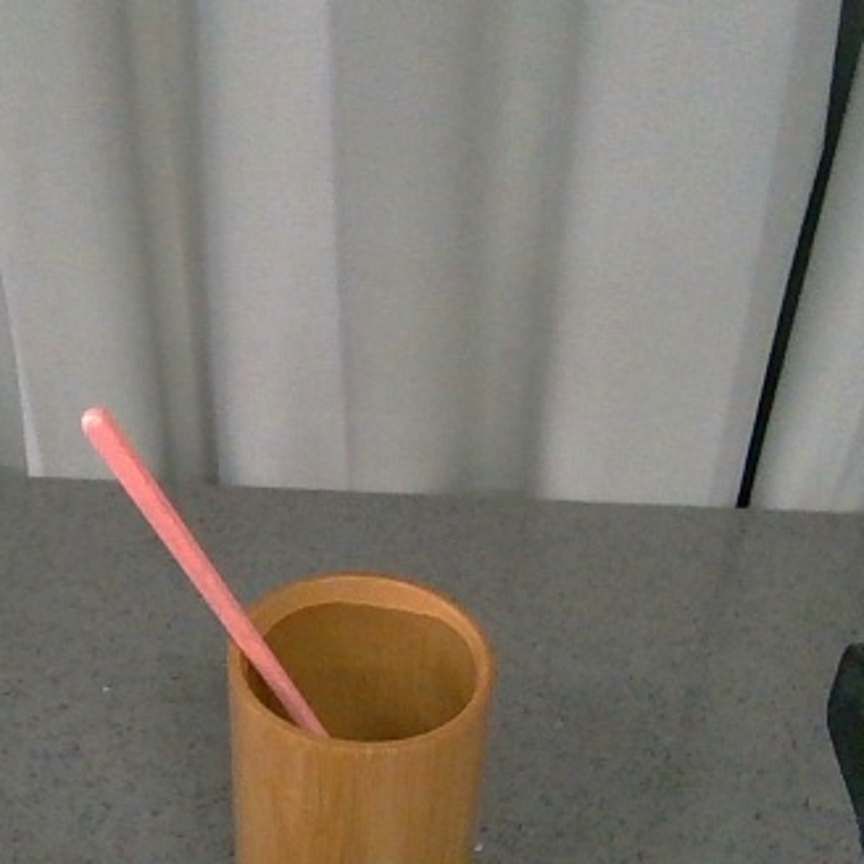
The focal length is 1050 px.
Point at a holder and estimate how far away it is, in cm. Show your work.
Location: (359, 794)
Edges: (233, 799), (478, 799)
Apparent size = 478 − 233 = 245 px
Real size ≈ 7.6 cm
Distance from the camera = focal length × real size ÷ apparent size = 1050 × 7.6 ÷ 245 = 32.6 cm
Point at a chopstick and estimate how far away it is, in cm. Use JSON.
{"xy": [198, 570], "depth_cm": 30.8}
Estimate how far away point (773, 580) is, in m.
0.563
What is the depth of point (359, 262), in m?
0.566
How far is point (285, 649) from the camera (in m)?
0.351
